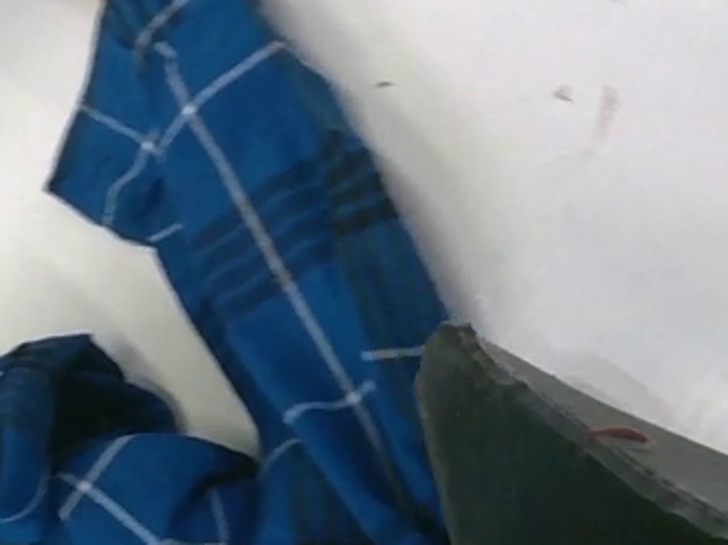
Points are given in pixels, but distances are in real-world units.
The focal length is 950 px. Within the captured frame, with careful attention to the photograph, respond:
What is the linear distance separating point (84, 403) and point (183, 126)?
11.1 cm

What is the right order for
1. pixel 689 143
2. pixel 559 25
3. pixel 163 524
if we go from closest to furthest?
pixel 163 524 < pixel 689 143 < pixel 559 25

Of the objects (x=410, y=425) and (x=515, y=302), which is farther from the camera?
(x=515, y=302)

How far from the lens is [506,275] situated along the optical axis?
1.119 ft

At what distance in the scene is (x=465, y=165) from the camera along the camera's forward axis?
14.04 inches

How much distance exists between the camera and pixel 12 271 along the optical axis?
44.6 centimetres

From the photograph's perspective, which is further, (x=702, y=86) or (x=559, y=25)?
(x=559, y=25)

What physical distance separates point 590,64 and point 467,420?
0.237 m

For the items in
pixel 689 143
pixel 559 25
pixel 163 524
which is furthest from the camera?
pixel 559 25

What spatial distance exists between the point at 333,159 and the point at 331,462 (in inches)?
4.12

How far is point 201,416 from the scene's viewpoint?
14.93 inches

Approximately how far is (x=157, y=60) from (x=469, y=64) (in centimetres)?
11.8

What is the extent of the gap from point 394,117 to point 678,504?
11.63 inches

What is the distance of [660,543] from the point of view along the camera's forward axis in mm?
89

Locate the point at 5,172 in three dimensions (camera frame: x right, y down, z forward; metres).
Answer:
(-0.184, -0.051, 0.462)

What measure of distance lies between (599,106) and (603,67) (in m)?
0.014

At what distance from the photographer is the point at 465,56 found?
36.5cm

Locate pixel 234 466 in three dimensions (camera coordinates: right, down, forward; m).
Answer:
(-0.046, 0.068, 0.333)

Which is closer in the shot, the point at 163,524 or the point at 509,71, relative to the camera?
the point at 163,524

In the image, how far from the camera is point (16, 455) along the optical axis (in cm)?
27.9

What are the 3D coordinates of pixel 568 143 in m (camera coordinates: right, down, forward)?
(0.066, -0.044, 0.342)

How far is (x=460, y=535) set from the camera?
139 millimetres

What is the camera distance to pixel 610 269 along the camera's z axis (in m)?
0.328
